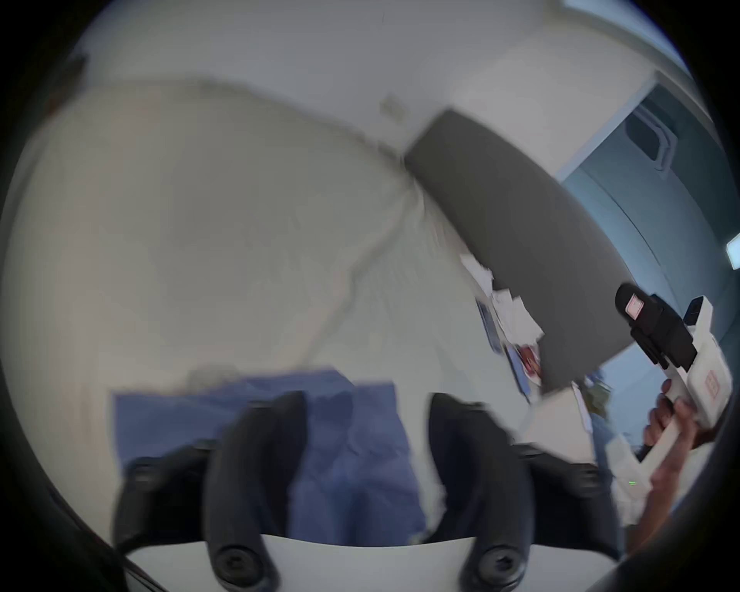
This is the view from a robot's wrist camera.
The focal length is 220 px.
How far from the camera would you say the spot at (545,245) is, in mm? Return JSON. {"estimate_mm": 614}
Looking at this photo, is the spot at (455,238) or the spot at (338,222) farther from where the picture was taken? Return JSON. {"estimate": "spot at (455,238)"}
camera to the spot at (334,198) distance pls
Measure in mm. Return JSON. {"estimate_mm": 470}
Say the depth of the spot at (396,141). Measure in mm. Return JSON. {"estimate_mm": 1158}
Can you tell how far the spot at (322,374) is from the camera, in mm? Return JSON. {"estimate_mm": 232}
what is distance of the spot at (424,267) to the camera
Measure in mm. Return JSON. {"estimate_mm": 538}
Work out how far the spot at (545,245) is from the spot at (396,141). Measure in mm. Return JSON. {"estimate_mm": 1075}
